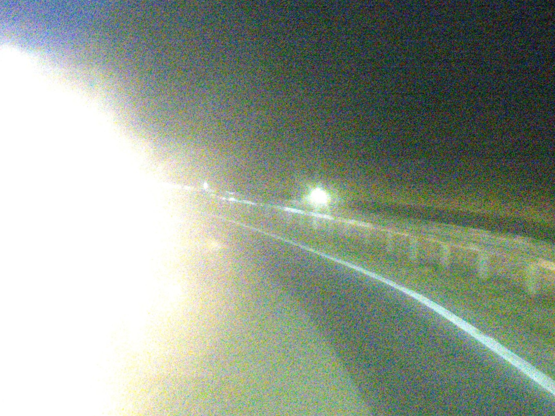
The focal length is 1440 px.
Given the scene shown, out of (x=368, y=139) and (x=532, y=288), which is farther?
(x=368, y=139)

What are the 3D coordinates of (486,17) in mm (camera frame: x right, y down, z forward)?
(4774, -4312, 32777)

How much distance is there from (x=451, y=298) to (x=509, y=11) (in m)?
14.5

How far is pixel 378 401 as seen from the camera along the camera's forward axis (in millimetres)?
9915

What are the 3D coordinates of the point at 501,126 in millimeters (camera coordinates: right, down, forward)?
(5010, -1821, 32253)

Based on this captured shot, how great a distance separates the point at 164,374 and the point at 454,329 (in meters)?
4.28

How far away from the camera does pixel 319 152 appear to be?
51722 millimetres

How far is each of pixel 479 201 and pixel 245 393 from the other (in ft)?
55.5

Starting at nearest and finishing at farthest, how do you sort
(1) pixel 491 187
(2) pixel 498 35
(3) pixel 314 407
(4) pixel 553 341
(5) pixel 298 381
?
1. (3) pixel 314 407
2. (5) pixel 298 381
3. (4) pixel 553 341
4. (1) pixel 491 187
5. (2) pixel 498 35

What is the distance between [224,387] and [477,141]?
23.4 m

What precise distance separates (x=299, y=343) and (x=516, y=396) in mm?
3297

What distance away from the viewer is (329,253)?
27.1 m

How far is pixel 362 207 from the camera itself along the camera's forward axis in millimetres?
35182

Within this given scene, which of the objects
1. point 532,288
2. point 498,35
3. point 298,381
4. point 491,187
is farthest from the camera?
point 498,35

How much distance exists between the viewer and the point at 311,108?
2328 inches

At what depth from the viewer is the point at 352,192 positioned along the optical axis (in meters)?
38.1

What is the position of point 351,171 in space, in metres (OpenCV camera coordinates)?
(2.15, -1.08, 42.19)

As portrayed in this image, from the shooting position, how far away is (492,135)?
32471 millimetres

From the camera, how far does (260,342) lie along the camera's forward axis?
1353 centimetres

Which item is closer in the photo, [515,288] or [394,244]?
[515,288]

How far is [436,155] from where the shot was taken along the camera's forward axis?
34.9 metres

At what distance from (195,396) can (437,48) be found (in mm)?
28815

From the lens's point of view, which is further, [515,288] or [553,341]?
[515,288]
